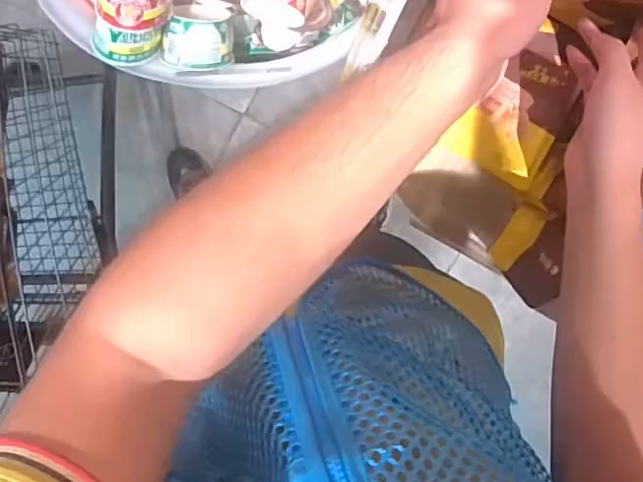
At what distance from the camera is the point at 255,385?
31.5cm

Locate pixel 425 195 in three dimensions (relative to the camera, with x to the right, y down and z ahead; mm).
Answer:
(117, -53, 683)

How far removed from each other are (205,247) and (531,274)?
429 millimetres

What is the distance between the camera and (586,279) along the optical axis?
378mm

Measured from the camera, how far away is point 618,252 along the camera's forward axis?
0.365m

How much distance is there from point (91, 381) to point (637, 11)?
0.591m

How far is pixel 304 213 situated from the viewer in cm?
28.2

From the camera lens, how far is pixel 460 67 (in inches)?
12.05

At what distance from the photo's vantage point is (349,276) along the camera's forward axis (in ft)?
1.722

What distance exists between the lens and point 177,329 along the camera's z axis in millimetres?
254

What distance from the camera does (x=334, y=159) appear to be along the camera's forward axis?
0.934 ft

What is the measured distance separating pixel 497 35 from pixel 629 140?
11.7cm

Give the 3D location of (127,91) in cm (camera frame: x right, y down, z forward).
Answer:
(-50.6, -40.1, 151.4)

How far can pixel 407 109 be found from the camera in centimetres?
29.6

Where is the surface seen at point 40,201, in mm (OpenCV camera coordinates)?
(-493, -78, 992)
